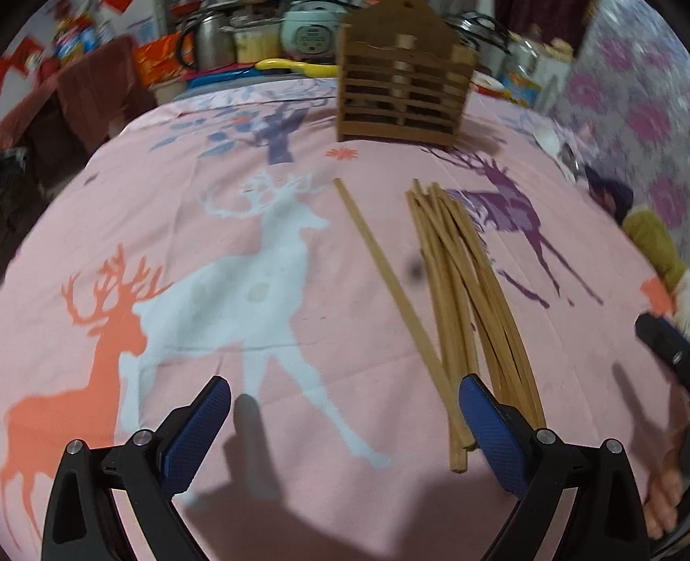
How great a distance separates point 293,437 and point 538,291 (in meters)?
0.188

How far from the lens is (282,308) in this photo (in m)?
0.147

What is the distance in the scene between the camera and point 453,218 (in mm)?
210

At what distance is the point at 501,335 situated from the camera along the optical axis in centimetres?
14.5

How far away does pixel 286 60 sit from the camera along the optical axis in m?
0.541

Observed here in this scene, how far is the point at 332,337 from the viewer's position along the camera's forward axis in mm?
140

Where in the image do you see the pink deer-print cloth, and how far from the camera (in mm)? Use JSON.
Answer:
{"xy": [300, 179], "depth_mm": 223}

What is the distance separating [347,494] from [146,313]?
143 millimetres

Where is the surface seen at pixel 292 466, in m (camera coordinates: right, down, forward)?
(-0.022, 0.078, 0.099)

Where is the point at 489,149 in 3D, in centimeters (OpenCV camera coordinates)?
(19.1, -17.9, 31.3)

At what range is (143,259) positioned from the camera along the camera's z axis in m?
0.159

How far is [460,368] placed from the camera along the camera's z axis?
13.2 cm

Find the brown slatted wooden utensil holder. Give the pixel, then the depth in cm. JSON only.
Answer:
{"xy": [403, 81], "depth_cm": 23.6}

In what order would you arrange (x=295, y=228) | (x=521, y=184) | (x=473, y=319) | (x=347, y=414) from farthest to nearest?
(x=521, y=184) > (x=295, y=228) > (x=473, y=319) > (x=347, y=414)

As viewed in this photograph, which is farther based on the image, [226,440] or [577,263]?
[577,263]

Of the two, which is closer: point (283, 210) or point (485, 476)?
point (485, 476)

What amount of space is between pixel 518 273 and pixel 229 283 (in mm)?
198

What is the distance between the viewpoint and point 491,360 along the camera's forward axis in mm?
136

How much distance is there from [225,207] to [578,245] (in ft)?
1.074
